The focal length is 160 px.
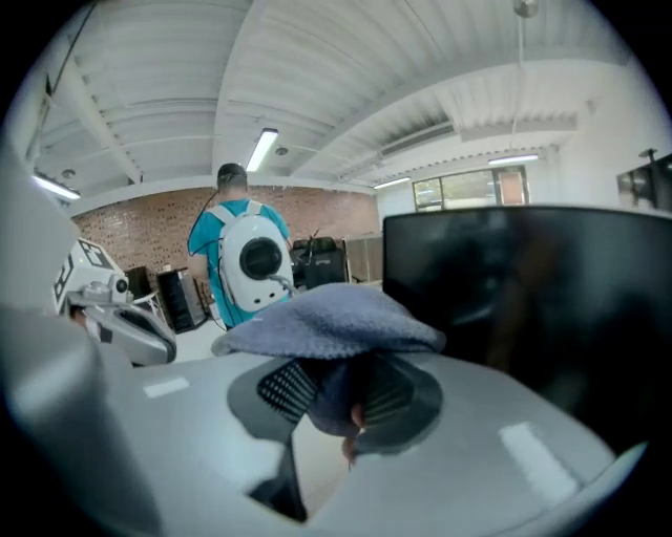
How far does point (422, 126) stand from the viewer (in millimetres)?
2015

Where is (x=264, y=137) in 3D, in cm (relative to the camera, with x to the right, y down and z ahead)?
(-90.2, -149.5, 150.4)

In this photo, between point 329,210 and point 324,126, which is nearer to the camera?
point 324,126

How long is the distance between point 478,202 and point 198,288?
7.047 metres

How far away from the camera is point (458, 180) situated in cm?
368.0

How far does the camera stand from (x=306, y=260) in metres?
1.661

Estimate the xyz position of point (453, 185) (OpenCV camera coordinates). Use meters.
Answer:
(3.432, -2.296, 3.841)

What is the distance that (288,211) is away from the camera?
11.642 feet

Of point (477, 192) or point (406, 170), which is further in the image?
point (406, 170)

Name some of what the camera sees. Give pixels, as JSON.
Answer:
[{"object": "cloth", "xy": [334, 320]}]

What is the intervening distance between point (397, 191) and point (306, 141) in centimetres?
377.6

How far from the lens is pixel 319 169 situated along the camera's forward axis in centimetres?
364.6

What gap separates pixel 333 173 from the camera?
405.4cm

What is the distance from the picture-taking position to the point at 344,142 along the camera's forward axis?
2522mm

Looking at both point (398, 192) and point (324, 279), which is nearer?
point (324, 279)

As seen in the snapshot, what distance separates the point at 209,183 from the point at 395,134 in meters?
3.579

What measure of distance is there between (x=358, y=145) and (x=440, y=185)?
10.313ft

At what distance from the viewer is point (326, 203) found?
4163mm
